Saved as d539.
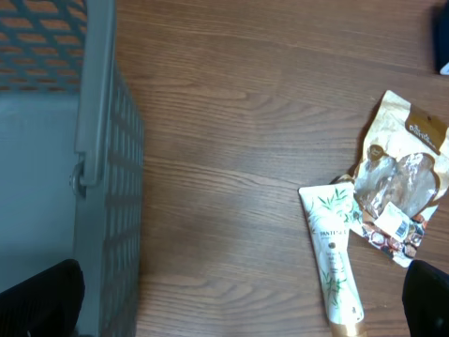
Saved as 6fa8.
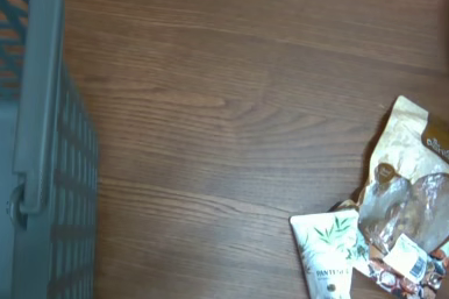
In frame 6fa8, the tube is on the right.
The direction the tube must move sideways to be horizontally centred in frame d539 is left.
